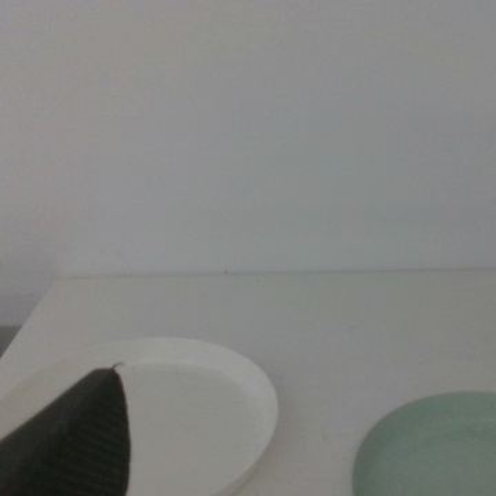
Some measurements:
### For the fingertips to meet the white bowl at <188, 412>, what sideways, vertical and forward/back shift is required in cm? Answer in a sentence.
The move is 8.2 cm left, 20.0 cm down and 27.9 cm forward.

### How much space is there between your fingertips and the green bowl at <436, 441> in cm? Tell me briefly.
33.1 cm from the fingertips.

